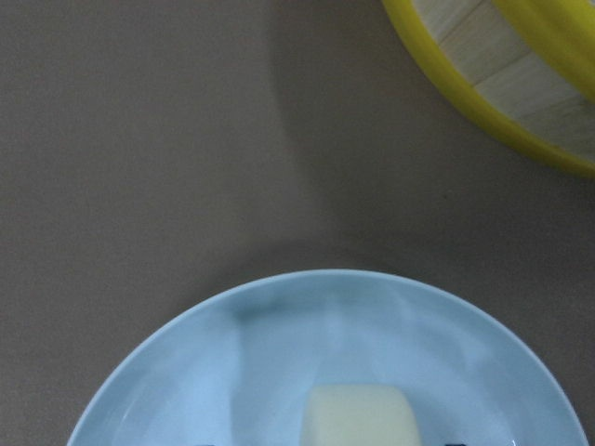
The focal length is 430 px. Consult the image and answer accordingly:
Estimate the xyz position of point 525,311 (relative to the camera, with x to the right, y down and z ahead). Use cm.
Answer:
(8.8, 3.4, 16.6)

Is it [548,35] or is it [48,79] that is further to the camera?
[48,79]

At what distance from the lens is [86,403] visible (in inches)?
6.19

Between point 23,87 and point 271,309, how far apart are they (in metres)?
0.12

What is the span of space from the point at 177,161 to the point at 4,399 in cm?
10.7

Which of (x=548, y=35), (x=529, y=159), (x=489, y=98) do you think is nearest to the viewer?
(x=548, y=35)

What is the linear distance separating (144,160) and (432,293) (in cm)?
11.1

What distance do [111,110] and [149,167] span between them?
0.080 ft

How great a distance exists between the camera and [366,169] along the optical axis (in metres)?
0.16

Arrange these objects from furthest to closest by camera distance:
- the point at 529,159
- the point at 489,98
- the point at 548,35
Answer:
the point at 529,159 → the point at 489,98 → the point at 548,35

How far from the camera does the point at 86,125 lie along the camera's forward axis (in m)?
0.15

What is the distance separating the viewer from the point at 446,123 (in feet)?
0.53

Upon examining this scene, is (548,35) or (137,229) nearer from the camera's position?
(548,35)

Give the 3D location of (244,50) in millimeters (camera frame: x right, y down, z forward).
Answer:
(-19, -63, 157)

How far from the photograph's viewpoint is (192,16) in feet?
0.51

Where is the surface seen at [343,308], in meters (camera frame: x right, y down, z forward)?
(0.016, 0.030, 0.154)

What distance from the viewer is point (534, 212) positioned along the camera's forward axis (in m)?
0.17

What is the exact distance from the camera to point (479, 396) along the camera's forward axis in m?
0.16

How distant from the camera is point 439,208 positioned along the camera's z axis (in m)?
0.16

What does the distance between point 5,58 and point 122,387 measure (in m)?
0.12

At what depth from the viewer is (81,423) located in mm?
135

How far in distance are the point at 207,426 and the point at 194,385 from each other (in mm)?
17
